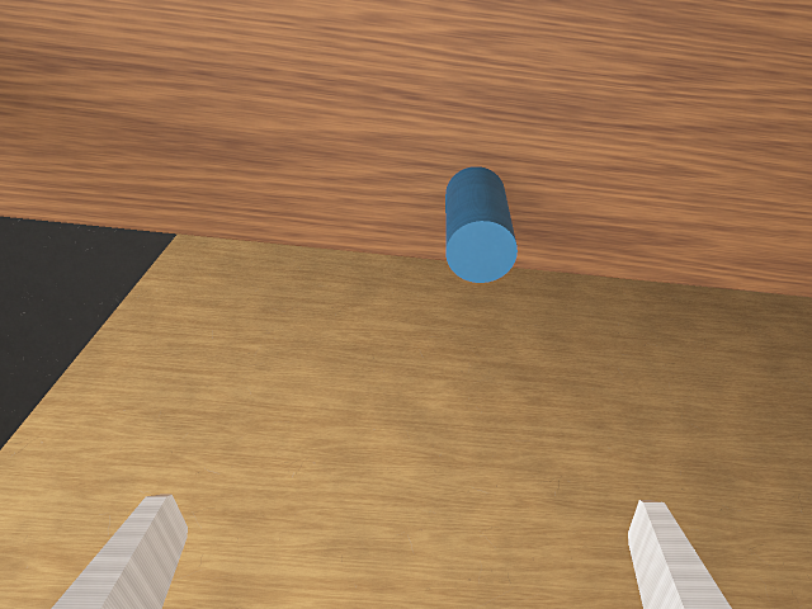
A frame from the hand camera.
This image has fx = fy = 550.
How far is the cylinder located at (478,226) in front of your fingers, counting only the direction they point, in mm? 132 mm.
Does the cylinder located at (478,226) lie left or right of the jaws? Right.
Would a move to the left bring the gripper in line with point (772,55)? No.
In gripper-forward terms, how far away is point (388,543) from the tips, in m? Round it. 0.18 m.
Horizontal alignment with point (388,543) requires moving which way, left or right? Left.
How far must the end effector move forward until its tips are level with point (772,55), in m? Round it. 0.19 m.
